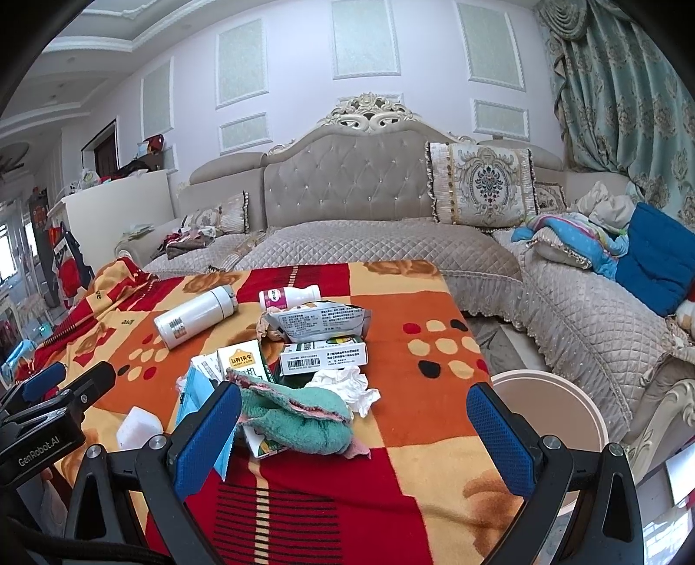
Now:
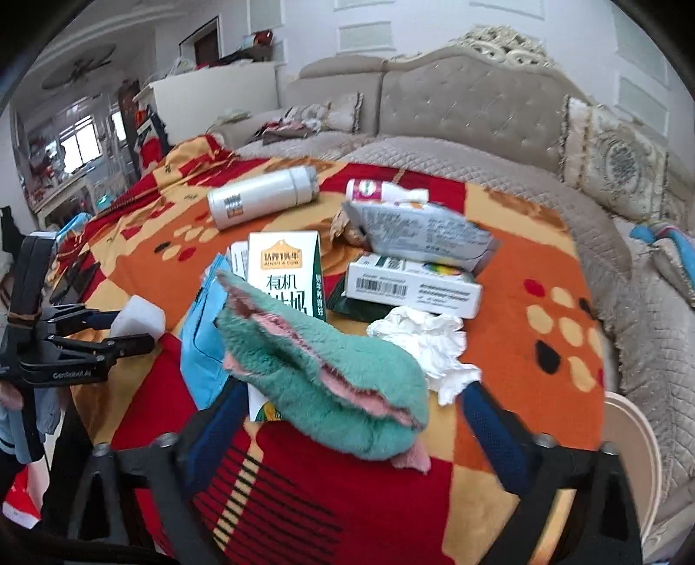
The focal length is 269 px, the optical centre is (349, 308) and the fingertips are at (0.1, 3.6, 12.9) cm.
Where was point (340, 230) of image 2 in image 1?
[264, 332]
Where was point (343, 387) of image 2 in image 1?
[301, 408]
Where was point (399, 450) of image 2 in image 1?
[344, 442]
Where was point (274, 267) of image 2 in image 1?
[239, 366]
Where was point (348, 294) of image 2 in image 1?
[284, 373]
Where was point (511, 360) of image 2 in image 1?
[402, 379]
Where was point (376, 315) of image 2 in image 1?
[306, 381]
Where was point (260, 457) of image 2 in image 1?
[267, 485]
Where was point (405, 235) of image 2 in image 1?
[309, 326]
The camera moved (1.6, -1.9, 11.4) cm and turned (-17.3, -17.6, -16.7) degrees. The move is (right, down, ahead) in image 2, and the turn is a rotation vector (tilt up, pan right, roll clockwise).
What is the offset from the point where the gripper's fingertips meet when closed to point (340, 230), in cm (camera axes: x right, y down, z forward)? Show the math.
Match in image 1: (264, 332)
Lens distortion: too large to triangulate
Estimated depth ≈ 27.7 cm
Right of the camera ≈ -1.0 cm
Down from the camera ≈ -8.3 cm
Offset = (right, down, depth) − fingertips = (-1.0, -8.3, 27.7) − (0.1, 3.6, 12.9) = (-1.1, -11.9, 14.8) cm
Between the fingers? no
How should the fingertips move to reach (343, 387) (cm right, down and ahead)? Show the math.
Match in image 1: (301, 408)
Lens distortion: too large to triangulate
Estimated depth ≈ 9.7 cm
Right of the camera = (x − centre x) × depth / focal length = (343 − 349) × 9.7 / 269 = -0.2 cm
Down from the camera = (y − centre y) × depth / focal length = (387 − 308) × 9.7 / 269 = 2.8 cm
Offset = (right, down, depth) − fingertips = (-0.2, 2.8, 9.7) − (0.1, 3.6, 12.9) = (-0.3, -0.8, -3.2) cm
Between the fingers? maybe
